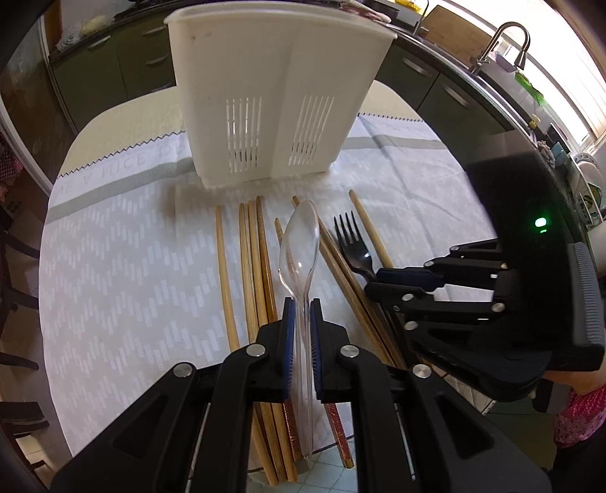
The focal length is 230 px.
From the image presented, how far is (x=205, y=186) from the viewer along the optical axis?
19.9 cm

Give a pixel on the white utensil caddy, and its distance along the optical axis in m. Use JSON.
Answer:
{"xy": [273, 94], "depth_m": 0.128}

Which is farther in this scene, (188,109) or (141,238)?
(141,238)

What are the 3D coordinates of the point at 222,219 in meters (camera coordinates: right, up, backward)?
(-0.068, 0.026, -0.192)

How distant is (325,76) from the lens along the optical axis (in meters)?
0.122

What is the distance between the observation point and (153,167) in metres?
0.201

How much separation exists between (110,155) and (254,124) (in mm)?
211

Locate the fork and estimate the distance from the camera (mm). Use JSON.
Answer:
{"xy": [354, 242], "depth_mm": 205}

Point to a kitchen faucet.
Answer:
(521, 58)

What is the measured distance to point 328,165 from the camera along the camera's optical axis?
22.4cm

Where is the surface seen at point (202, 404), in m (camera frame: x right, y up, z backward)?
(-0.034, -0.053, -0.061)

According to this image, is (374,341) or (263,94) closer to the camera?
(263,94)

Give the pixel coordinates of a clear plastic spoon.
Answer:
[299,242]

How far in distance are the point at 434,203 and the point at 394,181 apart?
0.060 meters

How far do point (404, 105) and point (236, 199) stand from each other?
37.8 centimetres

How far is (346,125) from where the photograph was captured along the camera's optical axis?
0.568 feet

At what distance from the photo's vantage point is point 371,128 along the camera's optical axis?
0.287 meters

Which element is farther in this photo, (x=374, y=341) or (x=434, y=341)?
(x=374, y=341)

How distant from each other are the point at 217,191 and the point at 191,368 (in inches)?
6.73

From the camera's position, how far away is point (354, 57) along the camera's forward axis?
0.357 ft

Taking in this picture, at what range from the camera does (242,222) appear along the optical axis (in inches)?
7.62
